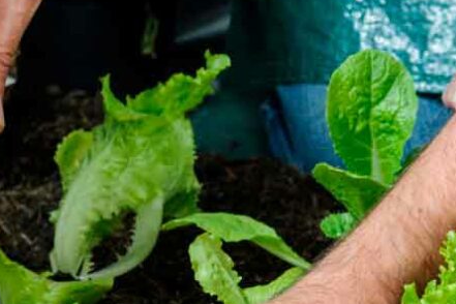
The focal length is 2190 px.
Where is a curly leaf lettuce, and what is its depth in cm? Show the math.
Pixel: (130, 174)
Edges: (64, 273), (208, 54)
Apparent span = sqrt((208 - 64)^2 + (273 - 54)^2) = 262 px
Actual span: about 14.8 cm
Distance from the camera = focal length * actual span / apparent span = 2190 * 14.8 / 262 = 123.7 cm
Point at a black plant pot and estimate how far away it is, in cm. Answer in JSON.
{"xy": [104, 30], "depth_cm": 155.2}
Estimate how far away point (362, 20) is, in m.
1.495
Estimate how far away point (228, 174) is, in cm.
138.6
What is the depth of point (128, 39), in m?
1.570
